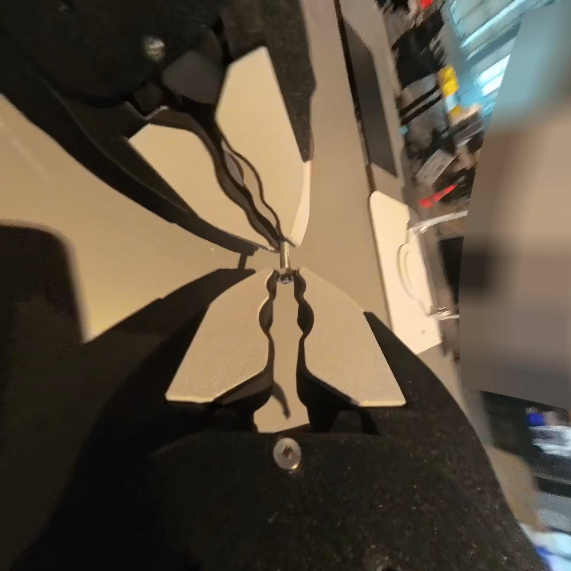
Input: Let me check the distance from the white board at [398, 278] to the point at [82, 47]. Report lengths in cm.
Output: Approximately 34.0 centimetres
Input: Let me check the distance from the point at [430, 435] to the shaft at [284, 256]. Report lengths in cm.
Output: Approximately 10.3 centimetres
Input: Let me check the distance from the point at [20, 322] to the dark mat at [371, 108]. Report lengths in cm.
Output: Approximately 48.6 centimetres
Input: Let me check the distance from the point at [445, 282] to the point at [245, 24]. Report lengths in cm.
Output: Approximately 65.2 centimetres
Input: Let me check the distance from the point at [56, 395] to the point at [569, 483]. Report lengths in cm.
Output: Approximately 382.0 centimetres
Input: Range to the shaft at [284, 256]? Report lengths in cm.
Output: Approximately 13.8 centimetres
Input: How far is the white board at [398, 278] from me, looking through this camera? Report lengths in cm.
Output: Approximately 32.7 centimetres
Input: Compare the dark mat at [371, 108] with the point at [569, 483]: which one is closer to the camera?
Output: The dark mat at [371, 108]
